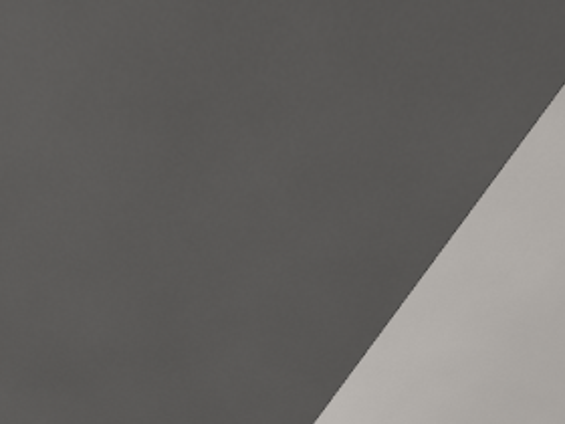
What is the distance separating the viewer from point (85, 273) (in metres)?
0.13

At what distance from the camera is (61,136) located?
122 mm

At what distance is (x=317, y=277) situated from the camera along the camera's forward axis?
140 mm

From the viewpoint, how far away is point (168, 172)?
0.419 ft

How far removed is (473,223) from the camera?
18.7 cm

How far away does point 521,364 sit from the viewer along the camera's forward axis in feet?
0.68

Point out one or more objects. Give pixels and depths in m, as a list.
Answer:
- box (33,170): 0.124 m

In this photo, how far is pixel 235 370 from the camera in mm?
147

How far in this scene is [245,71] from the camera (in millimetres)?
122
